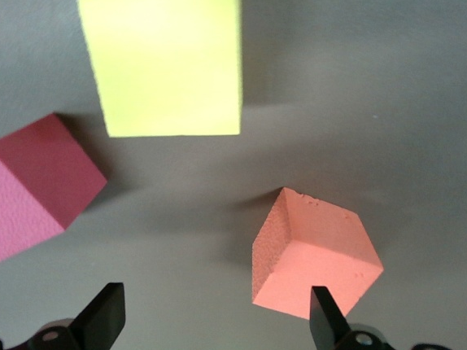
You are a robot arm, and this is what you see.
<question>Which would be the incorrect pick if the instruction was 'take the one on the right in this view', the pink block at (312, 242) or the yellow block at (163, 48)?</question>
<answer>the yellow block</answer>
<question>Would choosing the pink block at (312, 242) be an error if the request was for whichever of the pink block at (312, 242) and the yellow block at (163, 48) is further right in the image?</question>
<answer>no</answer>
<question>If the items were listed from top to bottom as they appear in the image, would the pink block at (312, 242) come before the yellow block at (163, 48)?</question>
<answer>no</answer>
